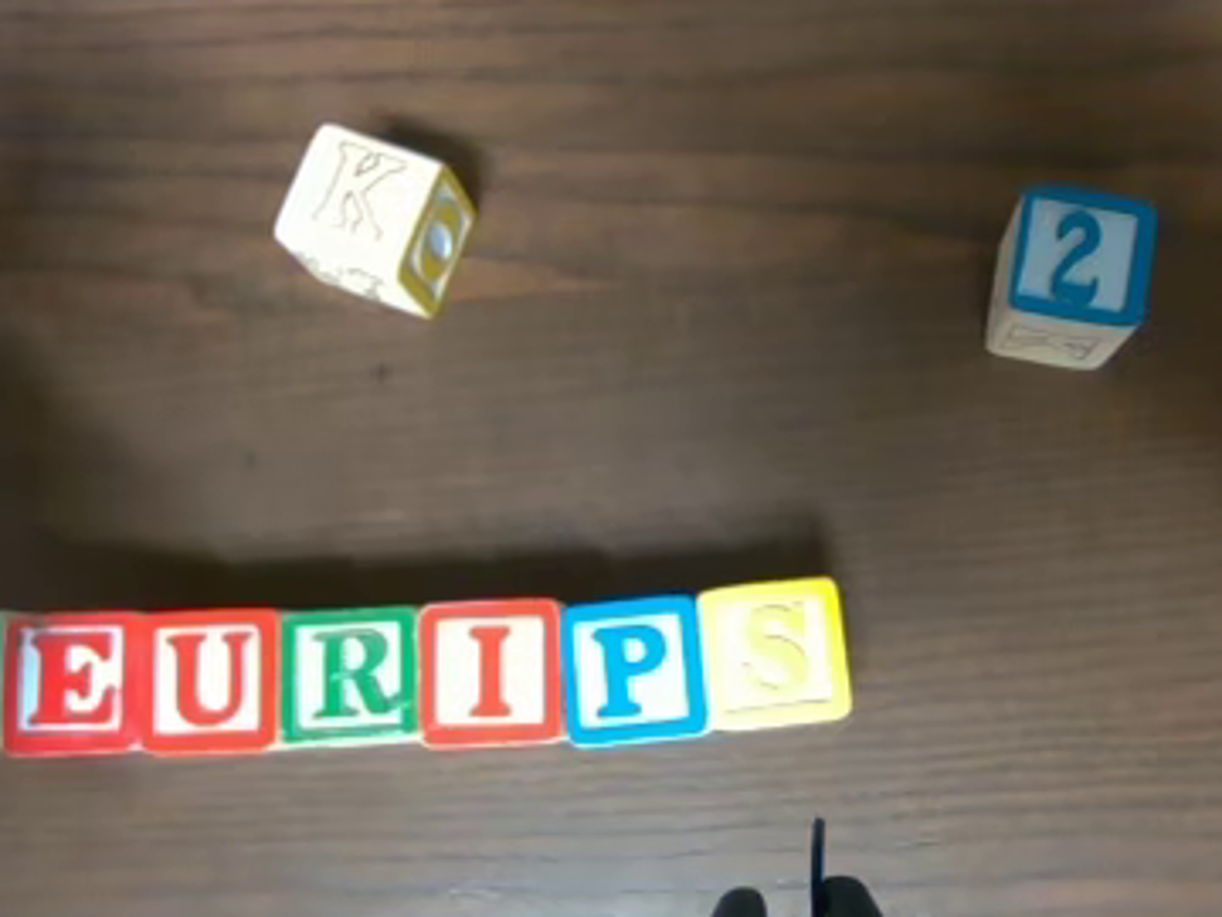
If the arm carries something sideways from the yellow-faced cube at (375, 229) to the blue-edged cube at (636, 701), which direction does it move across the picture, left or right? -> right
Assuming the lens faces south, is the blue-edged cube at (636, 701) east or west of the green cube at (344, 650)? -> west
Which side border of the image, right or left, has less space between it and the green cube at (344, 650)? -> left
